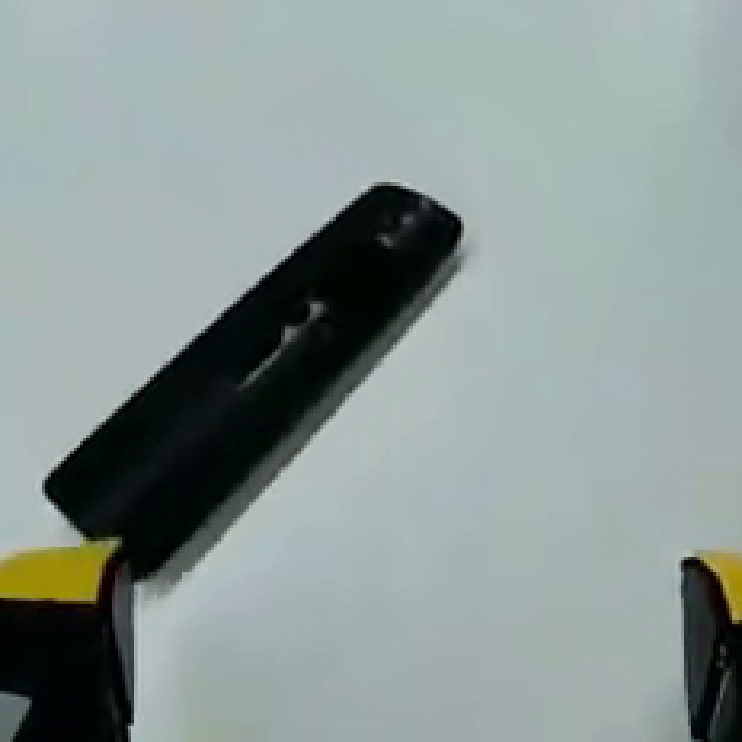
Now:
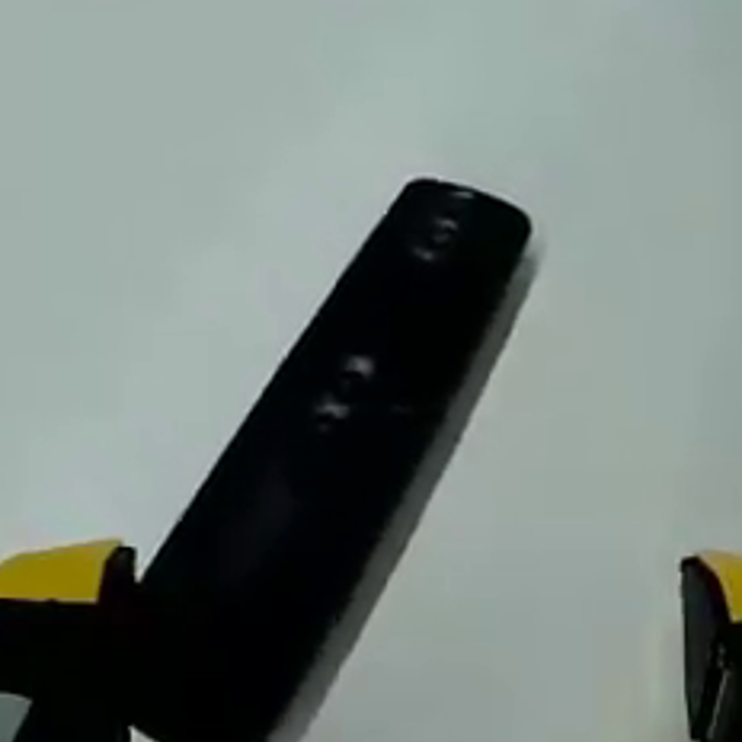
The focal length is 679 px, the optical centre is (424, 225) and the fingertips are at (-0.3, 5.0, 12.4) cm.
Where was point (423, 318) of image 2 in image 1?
[360, 286]
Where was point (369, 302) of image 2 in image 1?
[322, 269]
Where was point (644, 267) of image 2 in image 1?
[557, 283]
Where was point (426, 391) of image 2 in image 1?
[337, 353]
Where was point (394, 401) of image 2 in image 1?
[322, 344]
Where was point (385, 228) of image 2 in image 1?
[343, 220]
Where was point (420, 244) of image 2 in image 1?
[383, 233]
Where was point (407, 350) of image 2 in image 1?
[346, 311]
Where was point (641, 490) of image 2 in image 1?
[515, 477]
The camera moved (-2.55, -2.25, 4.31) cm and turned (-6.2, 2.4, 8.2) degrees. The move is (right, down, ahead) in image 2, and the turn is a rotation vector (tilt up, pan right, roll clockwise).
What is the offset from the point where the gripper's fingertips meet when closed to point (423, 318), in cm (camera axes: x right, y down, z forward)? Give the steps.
In image 1: (360, 286)
Lens distortion: small
Corrected for the turn = (360, 286) rotated by (6.2, -2.4, -8.2) degrees = (336, 223)
Parallax in y = 223 - 318 = -95 px
Pixels from centre = 223 - 225 = -2 px
Depth = (focal length * move down - pixels from centre * move ahead) / parallax = (679 * (-2.25) - (-2) * 4.31) / (-95) = (-1527.75 - (-8.62)) / (-95) = -1519.13 / (-95) = 16.0 cm
Right of the camera = (x - centre x) * depth / focal length = (423 - 424) * 16.0 / 679 = 0.0 cm
Down from the camera = (y - centre y) * depth / focal length = (318 - 225) * 16.0 / 679 = 2.2 cm
From the fingertips = (right, down, depth) - fingertips = (0.0, 2.2, 16.0) - (-0.3, 5.0, 12.4) = (0.3, -2.8, 3.6) cm
Between the fingers? no
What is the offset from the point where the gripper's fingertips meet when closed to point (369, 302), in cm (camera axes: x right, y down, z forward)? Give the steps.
In image 1: (322, 269)
Lens distortion: small
Corrected for the turn = (322, 269) rotated by (6.2, -2.4, -8.2) degrees = (295, 212)
Parallax in y = 212 - 302 = -90 px
Pixels from centre = 212 - 225 = -13 px
Depth = (focal length * move down - pixels from centre * move ahead) / parallax = (679 * (-2.25) - (-13) * 4.31) / (-90) = (-1527.75 - (-56.03)) / (-90) = -1471.72 / (-90) = 16.4 cm
Right of the camera = (x - centre x) * depth / focal length = (369 - 424) * 16.4 / 679 = -1.3 cm
Down from the camera = (y - centre y) * depth / focal length = (302 - 225) * 16.4 / 679 = 1.9 cm
From the fingertips = (right, down, depth) - fingertips = (-1.3, 1.9, 16.4) - (-0.3, 5.0, 12.4) = (-1.0, -3.1, 4.0) cm
Between the fingers? no
